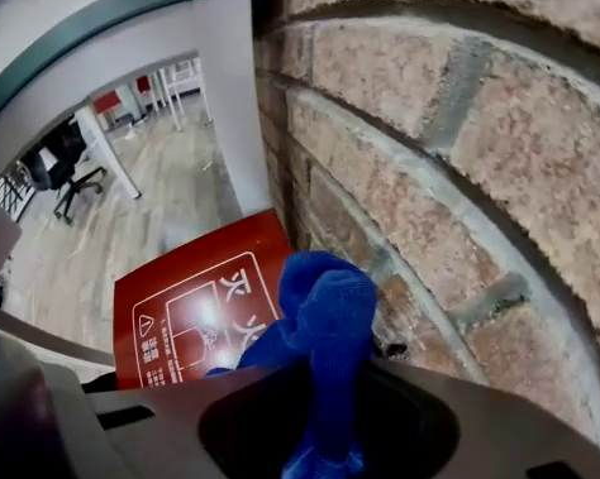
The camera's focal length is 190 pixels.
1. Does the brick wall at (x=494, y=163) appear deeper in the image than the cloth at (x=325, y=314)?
No
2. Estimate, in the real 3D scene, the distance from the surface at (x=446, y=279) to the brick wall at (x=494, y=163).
5.9 cm
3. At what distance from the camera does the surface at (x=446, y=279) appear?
7.7 cm
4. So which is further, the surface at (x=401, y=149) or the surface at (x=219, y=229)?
The surface at (x=219, y=229)
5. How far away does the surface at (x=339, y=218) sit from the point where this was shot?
17.1 cm
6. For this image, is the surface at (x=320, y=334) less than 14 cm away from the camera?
Yes
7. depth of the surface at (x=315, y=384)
7.7 cm
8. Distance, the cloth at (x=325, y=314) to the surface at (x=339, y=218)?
9.9 cm
